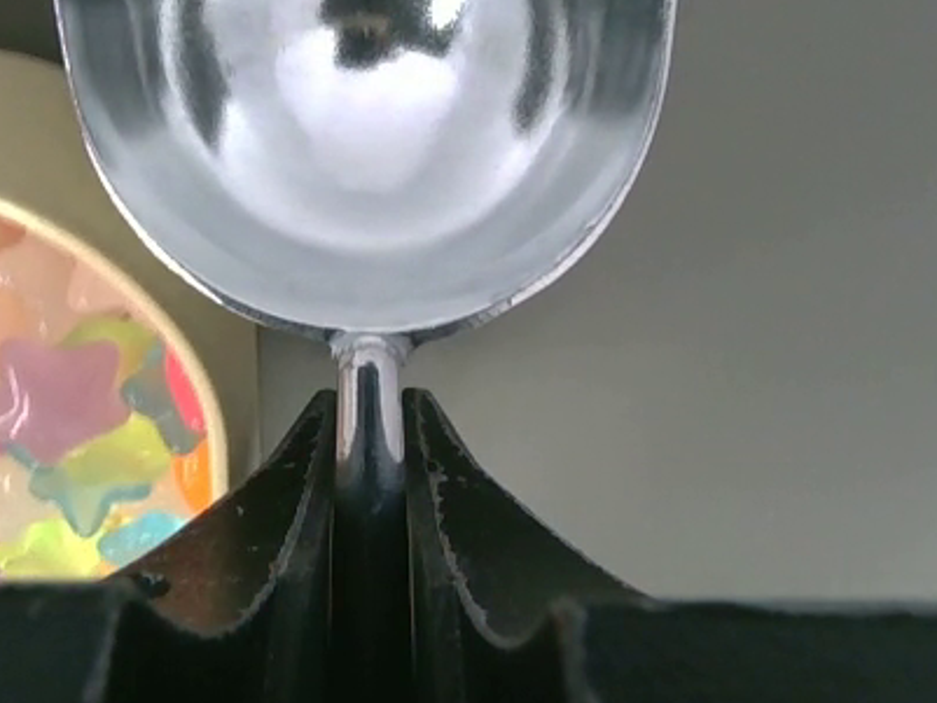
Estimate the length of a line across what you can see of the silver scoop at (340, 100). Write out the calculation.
Real size ≈ 6.4 cm
Endpoints: (75, 100), (660, 100)
Size in the image = 660 - 75 = 585 px
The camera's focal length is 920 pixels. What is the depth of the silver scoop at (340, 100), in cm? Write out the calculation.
Depth = focal length × real size / size in the image = 920 × 6.4 / 585 = 10.1 cm
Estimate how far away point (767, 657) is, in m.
0.032
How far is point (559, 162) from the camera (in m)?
0.102
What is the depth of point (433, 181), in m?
0.101
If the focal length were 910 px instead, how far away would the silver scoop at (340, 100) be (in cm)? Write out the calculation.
Depth = focal length × real size / size in the image = 910 × 6.4 / 585 = 10.0 cm
